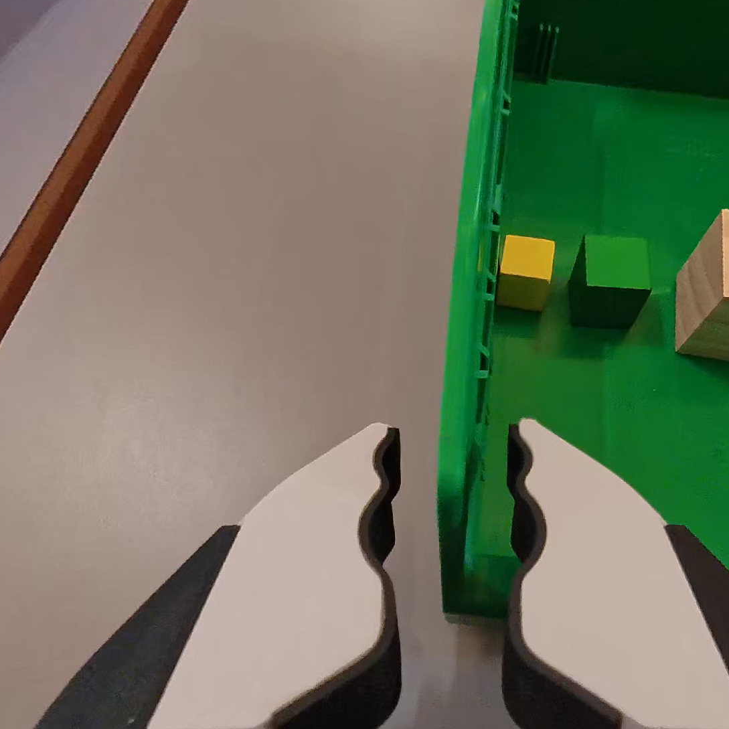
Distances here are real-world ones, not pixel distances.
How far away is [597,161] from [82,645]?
29.5 centimetres

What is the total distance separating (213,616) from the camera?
0.08m

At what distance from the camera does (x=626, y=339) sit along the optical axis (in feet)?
0.71

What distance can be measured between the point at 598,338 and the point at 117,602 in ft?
0.67

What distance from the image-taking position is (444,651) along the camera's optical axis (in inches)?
6.40

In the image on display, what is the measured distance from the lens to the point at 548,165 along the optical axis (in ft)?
0.90

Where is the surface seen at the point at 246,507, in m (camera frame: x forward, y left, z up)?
(0.198, 0.040, -0.054)

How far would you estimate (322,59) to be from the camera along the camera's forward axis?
0.33 metres

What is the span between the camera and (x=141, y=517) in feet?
0.66

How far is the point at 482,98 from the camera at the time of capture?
0.14m

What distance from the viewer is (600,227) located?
250 mm

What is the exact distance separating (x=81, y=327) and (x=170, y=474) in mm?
78

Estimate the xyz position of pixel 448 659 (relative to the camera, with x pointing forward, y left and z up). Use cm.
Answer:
(16.1, -2.8, -9.9)

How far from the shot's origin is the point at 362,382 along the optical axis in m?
0.22

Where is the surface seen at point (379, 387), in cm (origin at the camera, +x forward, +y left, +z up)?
(21.9, -0.8, -1.2)
